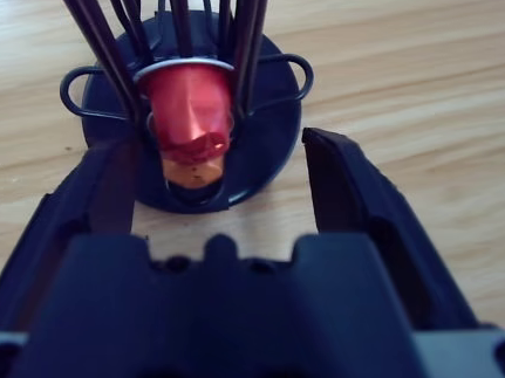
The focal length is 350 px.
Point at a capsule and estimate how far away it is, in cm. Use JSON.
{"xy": [188, 123], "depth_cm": 11.2}
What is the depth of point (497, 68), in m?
0.196
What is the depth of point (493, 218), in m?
0.172
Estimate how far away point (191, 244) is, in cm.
16.5
